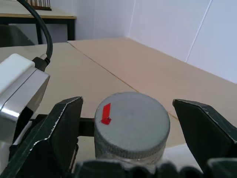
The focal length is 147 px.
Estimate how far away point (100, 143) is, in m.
0.072
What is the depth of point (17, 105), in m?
0.088
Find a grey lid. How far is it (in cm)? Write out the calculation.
Pixel: (131, 122)
Endpoints: (95, 121), (168, 136)
Apparent size = sqrt((168 - 95)**2 + (136 - 121)**2) = 75 px
Physical size ~ 4.2 cm
Depth = focal length * physical size / apparent size = 147 * 4.2 / 75 = 8.2 cm
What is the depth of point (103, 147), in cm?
7.0
